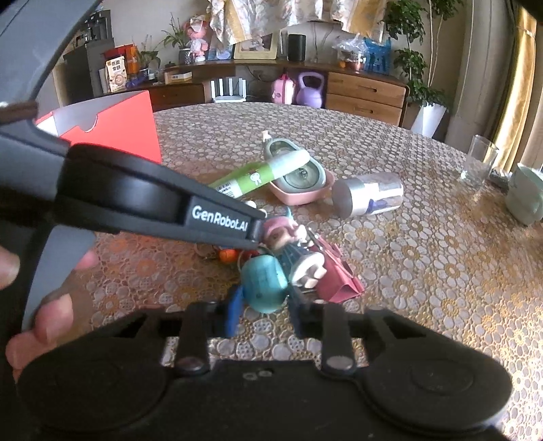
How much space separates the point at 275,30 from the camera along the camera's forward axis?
1.335 meters

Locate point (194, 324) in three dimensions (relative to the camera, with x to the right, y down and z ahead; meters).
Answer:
(-0.024, 0.031, 0.077)

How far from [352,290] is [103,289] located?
198 mm

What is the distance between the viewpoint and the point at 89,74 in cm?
153.4

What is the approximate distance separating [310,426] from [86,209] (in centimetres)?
7.1

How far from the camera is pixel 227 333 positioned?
9.8cm

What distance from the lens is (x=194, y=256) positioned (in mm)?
206

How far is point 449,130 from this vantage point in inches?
50.91

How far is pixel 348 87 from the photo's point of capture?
51.56 inches

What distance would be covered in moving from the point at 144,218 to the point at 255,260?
0.340 ft

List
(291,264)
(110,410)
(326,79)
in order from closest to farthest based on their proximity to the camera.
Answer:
(110,410), (291,264), (326,79)

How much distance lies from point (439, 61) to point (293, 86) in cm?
105.1

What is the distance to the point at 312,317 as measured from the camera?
0.097 metres

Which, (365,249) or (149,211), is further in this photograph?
(365,249)

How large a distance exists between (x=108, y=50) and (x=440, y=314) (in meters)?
2.787

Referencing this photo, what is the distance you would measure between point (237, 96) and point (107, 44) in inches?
59.68

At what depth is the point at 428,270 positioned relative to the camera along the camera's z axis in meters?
0.195

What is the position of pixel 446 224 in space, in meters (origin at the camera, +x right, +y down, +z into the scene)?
(0.210, -0.008, 0.242)

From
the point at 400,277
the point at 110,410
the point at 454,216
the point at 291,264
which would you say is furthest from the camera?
the point at 454,216

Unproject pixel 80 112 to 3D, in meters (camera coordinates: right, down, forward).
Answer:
(-0.309, -0.197, 0.300)

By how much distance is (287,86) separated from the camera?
143.4cm

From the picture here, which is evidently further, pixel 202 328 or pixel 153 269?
pixel 153 269

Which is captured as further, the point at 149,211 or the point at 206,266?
the point at 206,266
